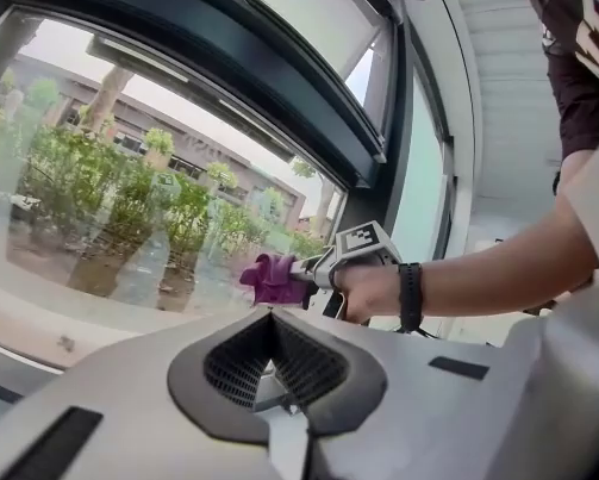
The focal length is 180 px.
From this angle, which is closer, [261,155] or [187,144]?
[187,144]

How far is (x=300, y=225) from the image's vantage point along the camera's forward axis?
1.405 ft

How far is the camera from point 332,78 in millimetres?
240

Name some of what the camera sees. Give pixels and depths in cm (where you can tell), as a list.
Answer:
- window glass (105, 194)
- cloth (270, 278): 33.1 cm
- black wristband (410, 297): 18.0 cm

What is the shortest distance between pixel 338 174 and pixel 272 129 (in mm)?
194

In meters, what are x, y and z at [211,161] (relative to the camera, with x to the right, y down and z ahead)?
(-0.147, -0.133, 0.262)

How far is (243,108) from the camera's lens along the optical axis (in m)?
0.24

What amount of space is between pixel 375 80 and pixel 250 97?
0.52 meters

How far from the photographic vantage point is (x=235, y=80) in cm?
18.8

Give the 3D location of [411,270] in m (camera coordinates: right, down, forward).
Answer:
(0.124, 0.035, 0.188)

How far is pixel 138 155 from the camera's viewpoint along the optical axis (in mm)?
188

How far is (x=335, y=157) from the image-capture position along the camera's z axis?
1.135ft

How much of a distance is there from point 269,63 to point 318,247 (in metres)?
0.41

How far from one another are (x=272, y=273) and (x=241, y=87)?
1.043ft

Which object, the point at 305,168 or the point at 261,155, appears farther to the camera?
the point at 305,168

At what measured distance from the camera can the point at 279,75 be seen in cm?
19.6

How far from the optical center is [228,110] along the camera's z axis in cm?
24.2

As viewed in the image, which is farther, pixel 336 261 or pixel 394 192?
pixel 394 192
